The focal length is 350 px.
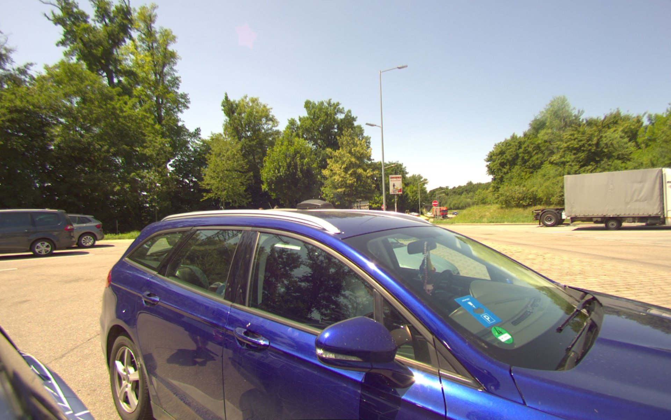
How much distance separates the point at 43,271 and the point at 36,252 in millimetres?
4296

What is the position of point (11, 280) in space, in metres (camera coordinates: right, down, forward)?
(-7.40, 1.61, 8.09)

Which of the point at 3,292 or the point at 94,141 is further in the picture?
the point at 94,141

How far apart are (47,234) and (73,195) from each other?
54.5 feet

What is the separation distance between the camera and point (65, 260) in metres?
11.7

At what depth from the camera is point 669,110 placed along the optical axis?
35315 millimetres

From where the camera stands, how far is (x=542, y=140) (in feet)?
155

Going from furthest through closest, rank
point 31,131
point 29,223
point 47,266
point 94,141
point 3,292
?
point 94,141 → point 31,131 → point 29,223 → point 47,266 → point 3,292

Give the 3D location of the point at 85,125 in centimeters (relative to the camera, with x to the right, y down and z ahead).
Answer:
(-2097, -693, 2992)

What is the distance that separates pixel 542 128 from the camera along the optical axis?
172ft

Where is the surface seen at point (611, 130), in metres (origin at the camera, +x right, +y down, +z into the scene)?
(31.58, -8.59, 39.11)

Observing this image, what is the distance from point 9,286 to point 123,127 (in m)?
21.9

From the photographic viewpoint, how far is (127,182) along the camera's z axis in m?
28.5

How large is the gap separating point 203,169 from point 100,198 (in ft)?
44.7

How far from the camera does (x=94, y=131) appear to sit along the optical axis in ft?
82.1

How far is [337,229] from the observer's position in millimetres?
2576

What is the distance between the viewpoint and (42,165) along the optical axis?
2396cm

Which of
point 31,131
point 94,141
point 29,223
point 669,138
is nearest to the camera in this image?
point 29,223

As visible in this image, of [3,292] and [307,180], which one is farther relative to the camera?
[307,180]

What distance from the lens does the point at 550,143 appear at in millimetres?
47010

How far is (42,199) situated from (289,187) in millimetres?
19478

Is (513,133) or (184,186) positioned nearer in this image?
(184,186)

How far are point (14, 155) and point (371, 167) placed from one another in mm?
22617
